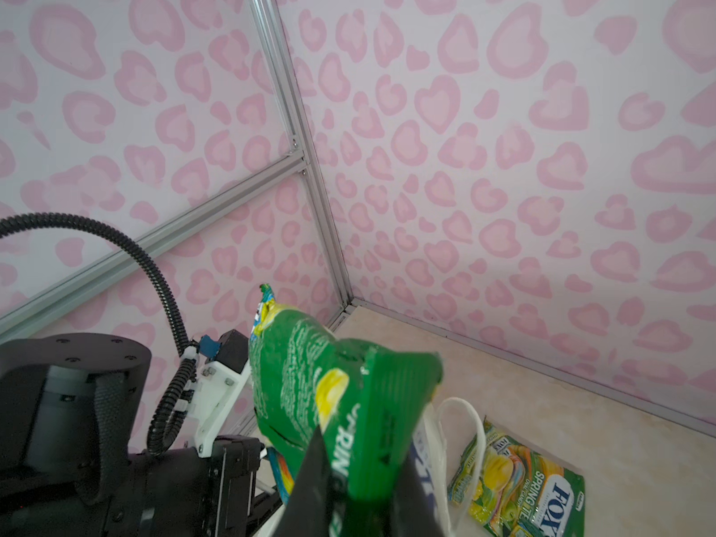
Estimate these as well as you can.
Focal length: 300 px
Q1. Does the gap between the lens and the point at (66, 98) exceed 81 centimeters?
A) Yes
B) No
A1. B)

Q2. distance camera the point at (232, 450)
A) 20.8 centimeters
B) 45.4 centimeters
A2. A)

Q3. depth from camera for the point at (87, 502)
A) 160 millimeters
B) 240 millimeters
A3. A)

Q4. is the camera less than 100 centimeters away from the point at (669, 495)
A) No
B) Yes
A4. B)

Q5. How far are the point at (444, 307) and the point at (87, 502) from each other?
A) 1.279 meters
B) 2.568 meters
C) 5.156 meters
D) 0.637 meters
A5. D)

